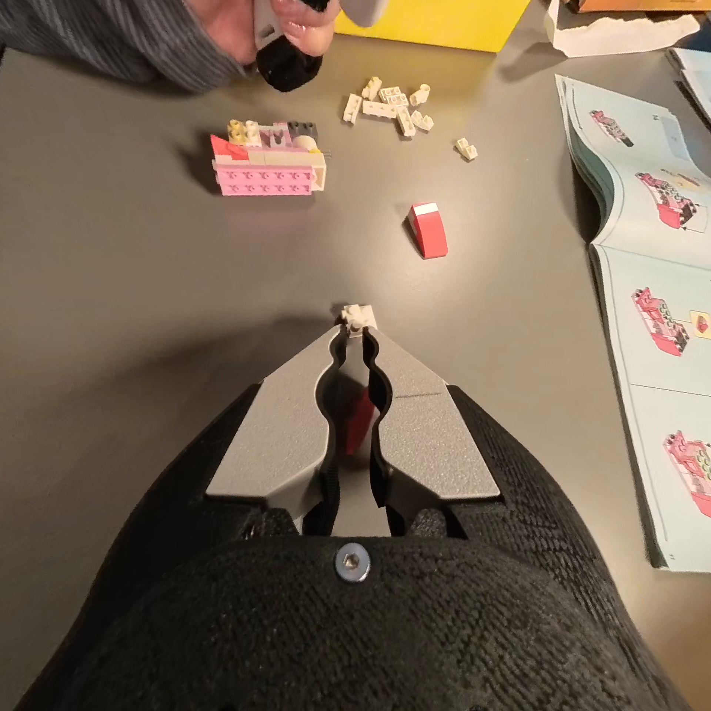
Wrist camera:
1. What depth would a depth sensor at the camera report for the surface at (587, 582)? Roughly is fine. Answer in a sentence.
The surface at (587, 582) has a depth from the camera of 2 inches.
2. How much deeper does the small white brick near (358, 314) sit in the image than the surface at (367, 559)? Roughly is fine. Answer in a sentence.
Relative to the camera, the small white brick near (358, 314) is deeper than the surface at (367, 559) by 4 inches.
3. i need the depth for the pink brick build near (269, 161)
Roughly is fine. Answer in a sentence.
From the viewpoint of this photo, the pink brick build near (269, 161) is 6 inches away.
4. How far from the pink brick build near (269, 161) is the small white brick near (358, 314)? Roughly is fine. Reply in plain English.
Straight-line distance, the small white brick near (358, 314) to the pink brick build near (269, 161): 4 inches.
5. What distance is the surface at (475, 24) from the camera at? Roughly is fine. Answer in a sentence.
Looking through the camera, the surface at (475, 24) is about 9 inches away.
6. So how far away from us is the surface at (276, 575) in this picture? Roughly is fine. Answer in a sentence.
Relative to the camera, the surface at (276, 575) sits at a depth of 2 inches.
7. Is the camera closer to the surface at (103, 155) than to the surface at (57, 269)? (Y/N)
N.
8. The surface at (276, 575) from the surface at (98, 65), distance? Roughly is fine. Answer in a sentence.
The actual distance between the surface at (276, 575) and the surface at (98, 65) is close to 11 inches.
